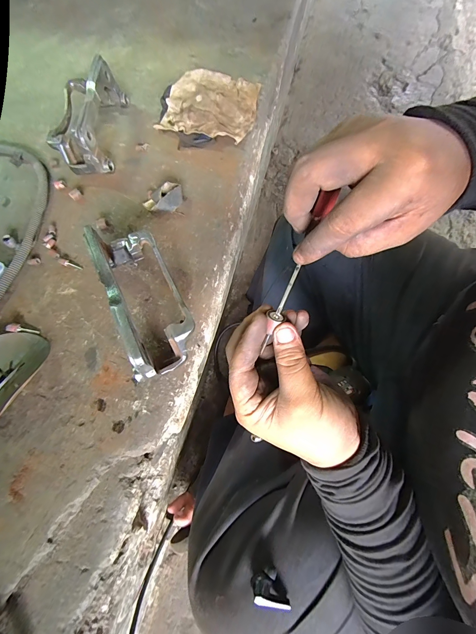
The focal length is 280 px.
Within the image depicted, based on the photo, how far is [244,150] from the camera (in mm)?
456

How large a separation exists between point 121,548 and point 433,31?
1547 millimetres

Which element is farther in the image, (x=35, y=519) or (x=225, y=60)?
(x=225, y=60)

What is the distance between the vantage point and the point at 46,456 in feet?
0.99

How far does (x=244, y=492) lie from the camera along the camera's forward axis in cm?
28.8

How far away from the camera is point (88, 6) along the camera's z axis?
0.65 m

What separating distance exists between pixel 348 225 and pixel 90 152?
424 mm

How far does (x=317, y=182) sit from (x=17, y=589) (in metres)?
0.44

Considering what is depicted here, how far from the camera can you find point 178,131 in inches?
18.32

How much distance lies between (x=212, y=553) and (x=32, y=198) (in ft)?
1.75

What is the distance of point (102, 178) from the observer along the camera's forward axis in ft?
1.47

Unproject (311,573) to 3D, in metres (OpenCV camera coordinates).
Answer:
(0.063, 0.219, 0.238)

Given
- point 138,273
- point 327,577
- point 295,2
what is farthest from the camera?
point 295,2

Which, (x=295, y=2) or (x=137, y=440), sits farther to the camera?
(x=295, y=2)

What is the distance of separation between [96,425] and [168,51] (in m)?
0.71

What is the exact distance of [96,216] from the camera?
423 millimetres

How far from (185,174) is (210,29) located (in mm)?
411

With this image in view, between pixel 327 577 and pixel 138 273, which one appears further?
pixel 138 273

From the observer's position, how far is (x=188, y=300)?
1.195 feet

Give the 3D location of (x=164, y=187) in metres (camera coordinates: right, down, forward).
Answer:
(-0.108, -0.192, 0.412)

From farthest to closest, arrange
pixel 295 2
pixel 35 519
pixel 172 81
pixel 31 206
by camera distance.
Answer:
pixel 295 2, pixel 172 81, pixel 31 206, pixel 35 519

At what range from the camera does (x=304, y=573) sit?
0.779 ft

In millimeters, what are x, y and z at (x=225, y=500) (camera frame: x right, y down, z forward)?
(-13, 194, 294)
